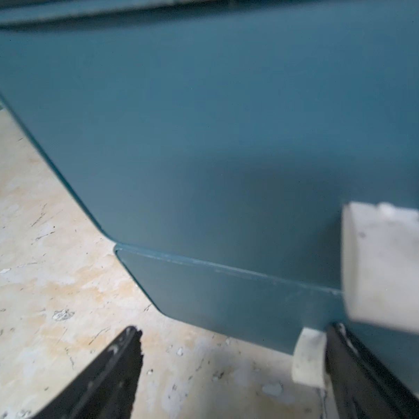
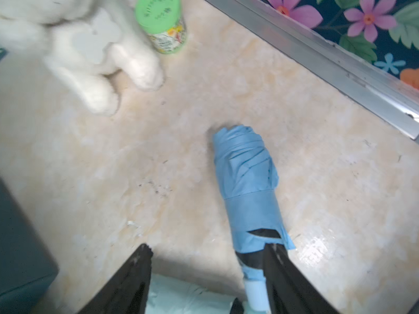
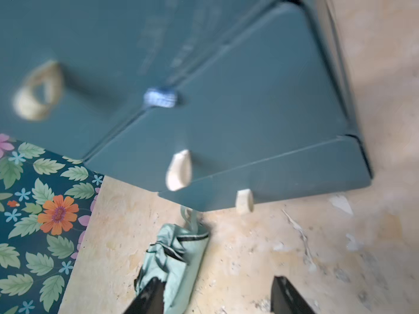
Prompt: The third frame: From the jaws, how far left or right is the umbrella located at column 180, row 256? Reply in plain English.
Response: My estimate is 0.033 m to the left.

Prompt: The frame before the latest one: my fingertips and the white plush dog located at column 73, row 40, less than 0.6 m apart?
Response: yes

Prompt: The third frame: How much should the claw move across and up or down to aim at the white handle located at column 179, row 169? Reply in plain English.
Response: Slide 0.019 m to the left and 0.037 m up.

